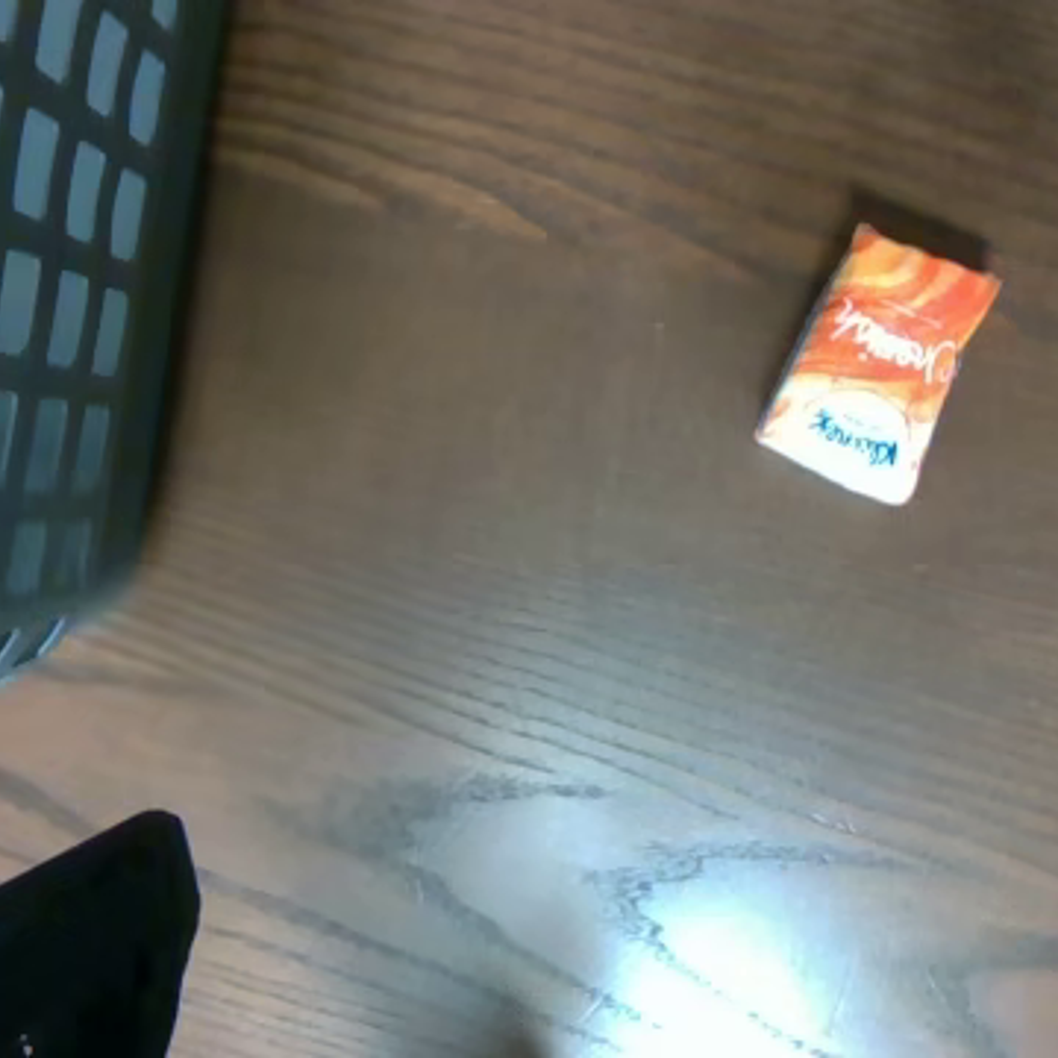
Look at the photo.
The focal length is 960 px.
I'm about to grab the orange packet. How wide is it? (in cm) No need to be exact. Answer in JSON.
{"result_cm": 4}

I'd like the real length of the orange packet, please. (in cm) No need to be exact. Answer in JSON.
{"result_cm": 7}

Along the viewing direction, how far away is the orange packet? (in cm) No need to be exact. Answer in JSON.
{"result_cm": 29}

